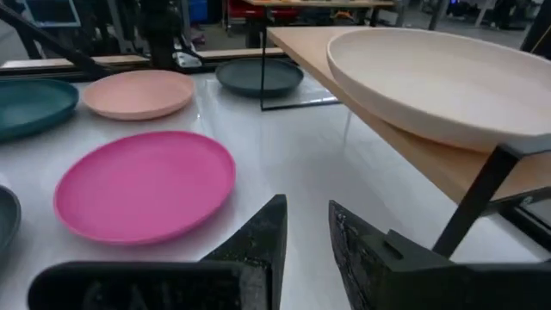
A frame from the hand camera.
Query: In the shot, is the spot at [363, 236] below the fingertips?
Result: yep
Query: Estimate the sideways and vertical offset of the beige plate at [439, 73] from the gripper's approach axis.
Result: right by 156 mm, then up by 36 mm
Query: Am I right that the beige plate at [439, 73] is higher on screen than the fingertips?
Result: yep
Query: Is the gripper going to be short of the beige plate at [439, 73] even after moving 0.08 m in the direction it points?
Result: yep
